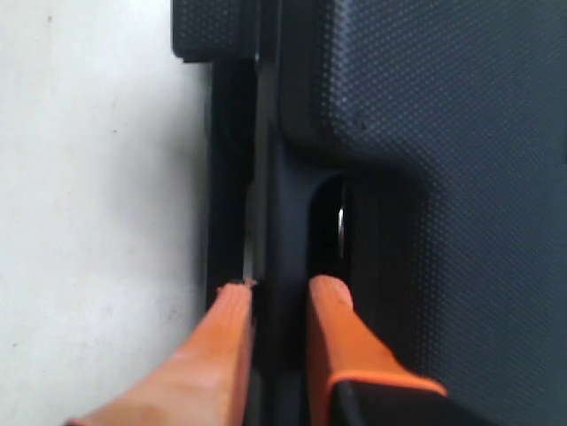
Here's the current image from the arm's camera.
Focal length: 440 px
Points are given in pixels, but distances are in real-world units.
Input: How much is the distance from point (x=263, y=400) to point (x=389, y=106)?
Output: About 77 mm.
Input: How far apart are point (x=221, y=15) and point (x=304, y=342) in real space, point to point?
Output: About 88 mm.
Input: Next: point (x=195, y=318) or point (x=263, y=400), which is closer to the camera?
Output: Point (x=263, y=400).
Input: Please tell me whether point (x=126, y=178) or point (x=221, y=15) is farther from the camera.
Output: Point (x=126, y=178).
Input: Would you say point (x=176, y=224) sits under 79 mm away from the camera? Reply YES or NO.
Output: NO.
